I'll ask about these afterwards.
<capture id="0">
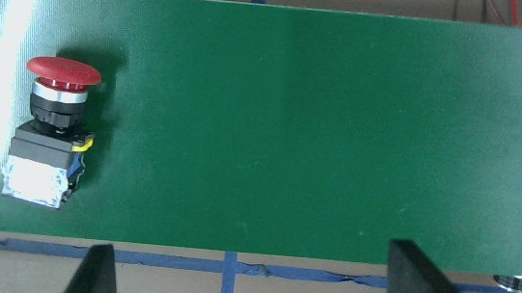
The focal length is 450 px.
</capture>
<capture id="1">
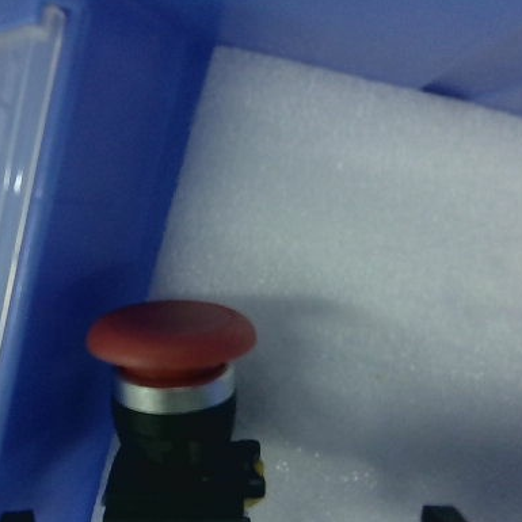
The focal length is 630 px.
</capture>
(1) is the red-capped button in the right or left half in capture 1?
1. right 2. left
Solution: 2.
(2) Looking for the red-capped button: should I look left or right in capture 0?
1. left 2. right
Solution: 1.
